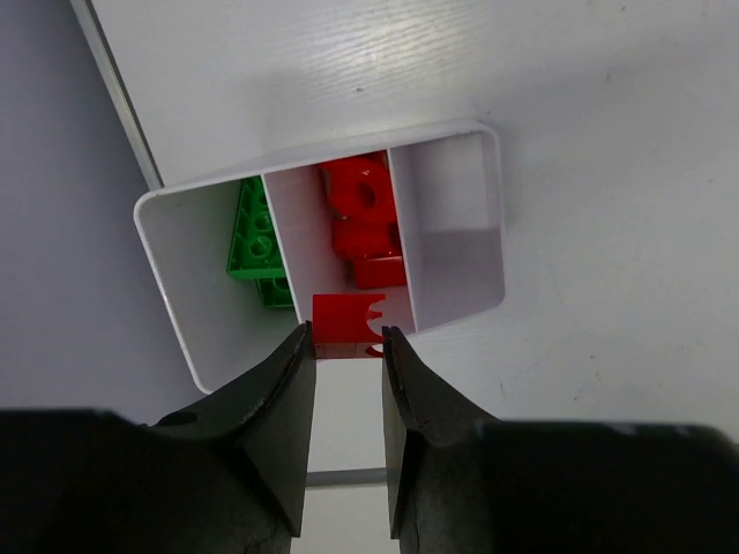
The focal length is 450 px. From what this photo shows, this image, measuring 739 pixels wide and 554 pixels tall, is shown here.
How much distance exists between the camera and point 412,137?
0.21 meters

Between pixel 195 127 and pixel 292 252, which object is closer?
pixel 292 252

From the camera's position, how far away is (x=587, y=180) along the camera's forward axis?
10.75 inches

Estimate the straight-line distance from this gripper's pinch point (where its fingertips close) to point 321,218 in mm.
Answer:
116

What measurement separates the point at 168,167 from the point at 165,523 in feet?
1.00

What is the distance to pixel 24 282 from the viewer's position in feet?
0.83

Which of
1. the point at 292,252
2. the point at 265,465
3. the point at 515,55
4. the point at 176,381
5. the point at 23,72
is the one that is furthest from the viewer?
the point at 176,381

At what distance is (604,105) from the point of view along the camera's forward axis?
10.06 inches

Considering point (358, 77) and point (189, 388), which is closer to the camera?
point (358, 77)

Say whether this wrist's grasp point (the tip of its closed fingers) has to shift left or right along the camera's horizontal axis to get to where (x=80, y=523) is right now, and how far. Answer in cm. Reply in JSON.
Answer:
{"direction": "left", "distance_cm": 1.6}

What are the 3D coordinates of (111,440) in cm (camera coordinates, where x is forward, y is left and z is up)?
(3.7, 2.1, -1.3)

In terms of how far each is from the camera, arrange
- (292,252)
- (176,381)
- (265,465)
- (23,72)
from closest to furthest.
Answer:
(265,465)
(292,252)
(23,72)
(176,381)

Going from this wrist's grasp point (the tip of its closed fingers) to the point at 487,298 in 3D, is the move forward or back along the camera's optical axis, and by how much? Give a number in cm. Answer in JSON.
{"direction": "forward", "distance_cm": 9.8}

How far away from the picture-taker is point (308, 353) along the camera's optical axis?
12.4 centimetres

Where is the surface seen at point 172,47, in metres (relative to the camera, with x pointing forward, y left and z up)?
(0.280, 0.122, 0.145)

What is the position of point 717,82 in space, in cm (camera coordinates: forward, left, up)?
(24.3, -19.0, 10.7)

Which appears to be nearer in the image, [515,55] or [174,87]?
[515,55]

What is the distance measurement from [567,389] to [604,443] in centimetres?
33.5

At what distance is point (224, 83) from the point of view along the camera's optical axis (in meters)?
0.28

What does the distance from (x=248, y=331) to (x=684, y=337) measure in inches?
11.22

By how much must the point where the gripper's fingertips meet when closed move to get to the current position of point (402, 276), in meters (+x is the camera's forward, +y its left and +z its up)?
(0.130, -0.027, 0.020)

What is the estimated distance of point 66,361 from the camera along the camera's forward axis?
27.1cm

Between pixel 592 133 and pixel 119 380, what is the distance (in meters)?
0.34

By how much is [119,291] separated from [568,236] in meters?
0.31

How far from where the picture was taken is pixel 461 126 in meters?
0.22

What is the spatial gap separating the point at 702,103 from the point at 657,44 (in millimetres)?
42

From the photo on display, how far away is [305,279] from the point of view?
0.22 metres
